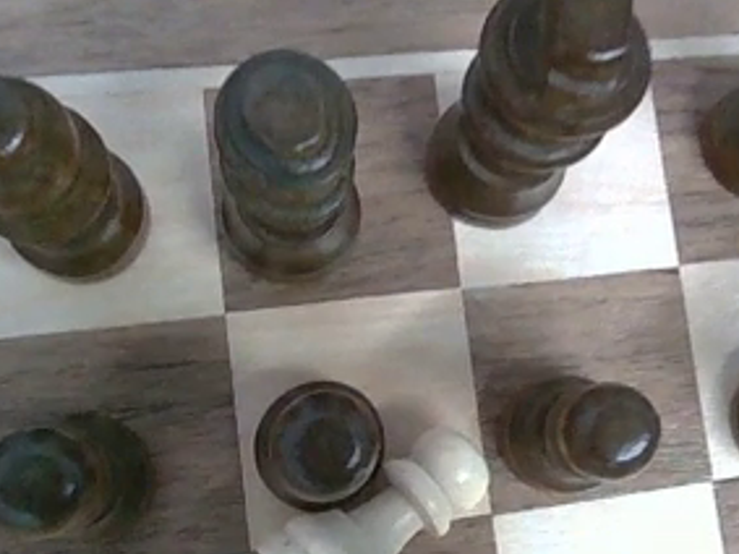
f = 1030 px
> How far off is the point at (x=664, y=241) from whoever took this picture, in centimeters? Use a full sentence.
The point at (x=664, y=241) lies at roughly 13.8 centimetres from the camera.
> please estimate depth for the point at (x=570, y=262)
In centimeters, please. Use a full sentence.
The point at (x=570, y=262) is at a depth of 13.7 centimetres.
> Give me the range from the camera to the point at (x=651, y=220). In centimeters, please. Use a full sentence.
From where the picture was taken, the point at (x=651, y=220) is about 13.8 centimetres away.
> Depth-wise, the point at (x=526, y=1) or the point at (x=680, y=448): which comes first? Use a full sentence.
From the camera's viewpoint, the closer of the point at (x=526, y=1) and the point at (x=680, y=448) is the point at (x=526, y=1).
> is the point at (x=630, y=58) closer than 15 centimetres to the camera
yep
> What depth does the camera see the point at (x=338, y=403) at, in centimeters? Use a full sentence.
The picture puts the point at (x=338, y=403) at a depth of 10.7 centimetres.
